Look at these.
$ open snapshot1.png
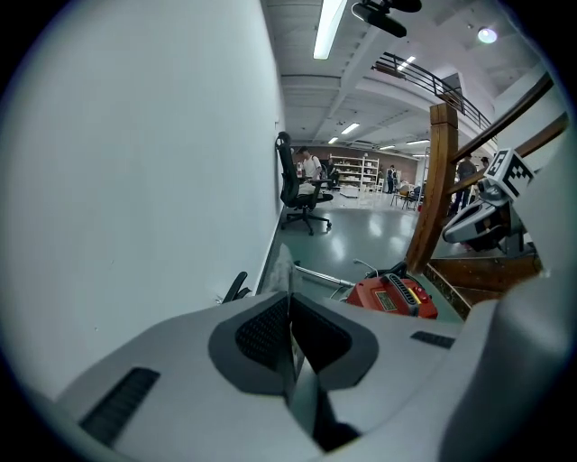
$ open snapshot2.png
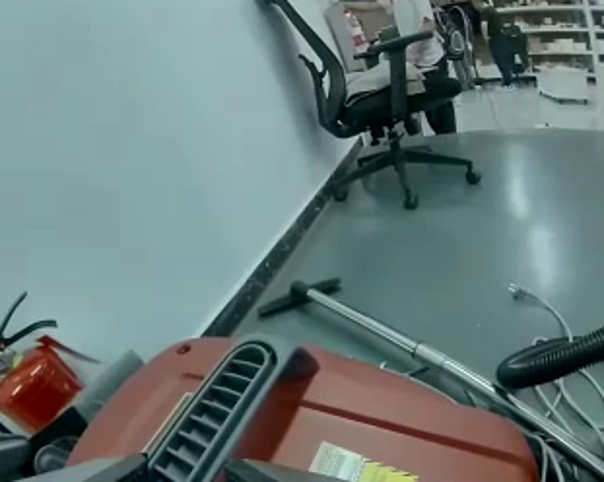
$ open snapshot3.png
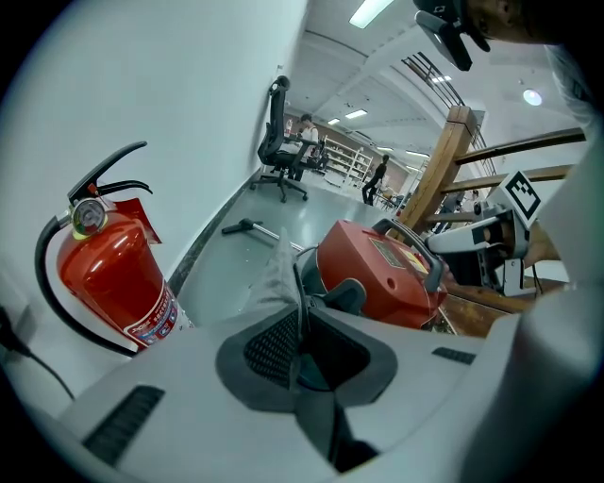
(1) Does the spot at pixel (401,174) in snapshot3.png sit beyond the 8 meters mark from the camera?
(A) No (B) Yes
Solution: (A)
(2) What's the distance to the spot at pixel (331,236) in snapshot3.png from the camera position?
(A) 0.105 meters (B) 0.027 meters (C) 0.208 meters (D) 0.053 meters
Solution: (C)
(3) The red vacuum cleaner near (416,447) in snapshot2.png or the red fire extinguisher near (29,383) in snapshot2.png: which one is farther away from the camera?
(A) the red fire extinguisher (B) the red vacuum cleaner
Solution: (A)
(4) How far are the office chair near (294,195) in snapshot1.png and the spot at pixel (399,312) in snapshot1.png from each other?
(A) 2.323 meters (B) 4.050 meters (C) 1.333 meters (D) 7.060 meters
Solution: (C)
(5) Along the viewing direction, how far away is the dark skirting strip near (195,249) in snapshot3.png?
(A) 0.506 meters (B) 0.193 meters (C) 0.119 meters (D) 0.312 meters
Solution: (A)
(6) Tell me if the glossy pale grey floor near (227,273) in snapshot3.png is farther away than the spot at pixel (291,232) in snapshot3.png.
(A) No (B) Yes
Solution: (A)
